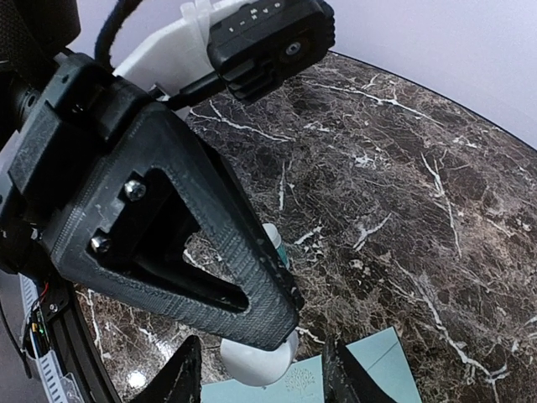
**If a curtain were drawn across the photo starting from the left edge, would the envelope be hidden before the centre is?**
no

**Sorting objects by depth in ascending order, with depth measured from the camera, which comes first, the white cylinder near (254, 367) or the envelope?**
the white cylinder

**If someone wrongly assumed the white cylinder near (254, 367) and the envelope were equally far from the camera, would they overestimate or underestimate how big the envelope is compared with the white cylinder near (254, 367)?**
underestimate

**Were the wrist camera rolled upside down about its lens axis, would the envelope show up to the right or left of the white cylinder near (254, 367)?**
left

